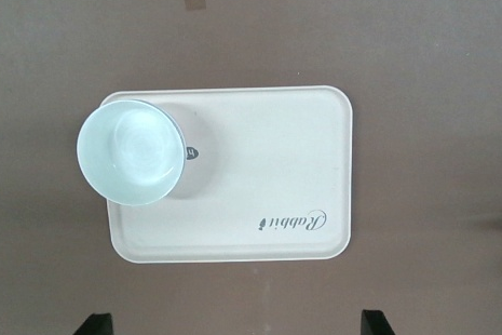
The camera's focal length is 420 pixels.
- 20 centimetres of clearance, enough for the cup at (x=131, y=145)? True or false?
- True
